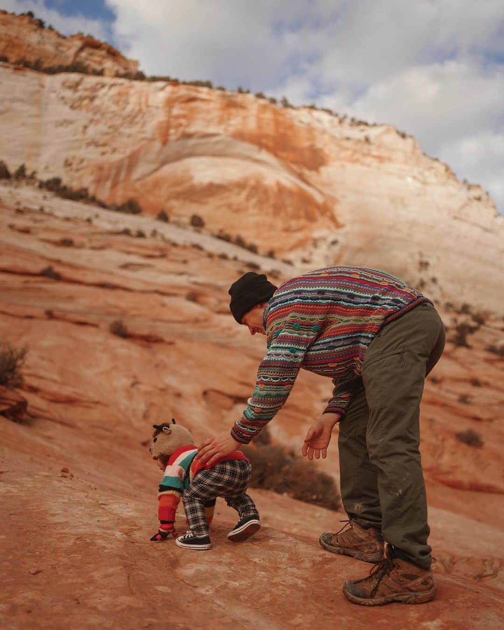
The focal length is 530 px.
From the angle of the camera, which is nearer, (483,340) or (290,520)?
(290,520)

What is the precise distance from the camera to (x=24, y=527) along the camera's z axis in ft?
7.72

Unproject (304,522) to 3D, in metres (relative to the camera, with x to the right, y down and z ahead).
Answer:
(0.48, 1.90, 4.87)

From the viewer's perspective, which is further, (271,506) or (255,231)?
(255,231)

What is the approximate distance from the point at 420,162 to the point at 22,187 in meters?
25.5

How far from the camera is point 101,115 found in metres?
28.1

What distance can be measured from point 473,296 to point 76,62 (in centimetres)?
3044

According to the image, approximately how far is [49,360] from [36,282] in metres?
4.17

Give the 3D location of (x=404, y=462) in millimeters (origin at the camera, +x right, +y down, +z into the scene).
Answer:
(581, 563, 2033)

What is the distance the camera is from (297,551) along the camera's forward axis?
2.55 meters

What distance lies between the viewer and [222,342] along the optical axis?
468 inches

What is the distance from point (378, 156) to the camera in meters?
34.3

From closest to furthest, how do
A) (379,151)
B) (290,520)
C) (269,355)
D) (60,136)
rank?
1. (269,355)
2. (290,520)
3. (60,136)
4. (379,151)

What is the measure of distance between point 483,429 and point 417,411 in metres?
10.4

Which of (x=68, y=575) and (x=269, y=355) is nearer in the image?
(x=68, y=575)

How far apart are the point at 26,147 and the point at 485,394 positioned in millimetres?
23530

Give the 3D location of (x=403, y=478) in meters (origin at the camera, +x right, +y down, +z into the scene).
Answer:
(0.57, 0.61, 2.01)

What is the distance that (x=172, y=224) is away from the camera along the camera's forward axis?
81.5ft

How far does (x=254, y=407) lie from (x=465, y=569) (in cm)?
321

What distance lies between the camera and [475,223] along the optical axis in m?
32.6

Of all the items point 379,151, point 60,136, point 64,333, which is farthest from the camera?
point 379,151

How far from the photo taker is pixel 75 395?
24.7 feet

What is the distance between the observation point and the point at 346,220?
100 ft
